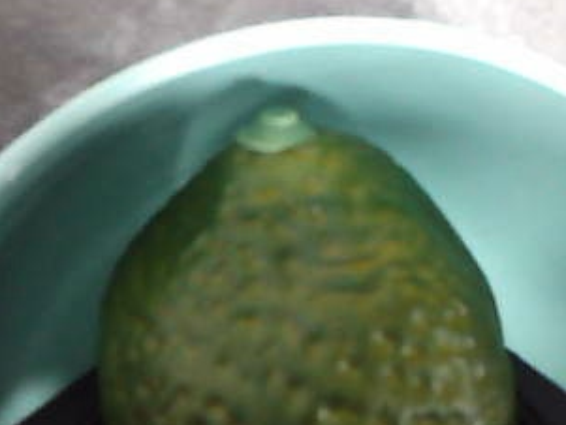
Q1. Report the depth value at the avocado @ <307, 352>. Use cm.
A1. ~9.2 cm

Q2. How far does point <561, 173> lie from the point of view of this shot (cm)?
A2. ~12.4 cm

Q3. What's the depth to point <442, 83> (cm)?
A3. ~11.1 cm

Q4. Find out if point <281, 275> is farther than 20 cm from the camera
Return a boolean.
A4. false

Q5. Compare the depth of point <153, 386> and point <76, 10>; which is closer to the camera?
A5. point <153, 386>

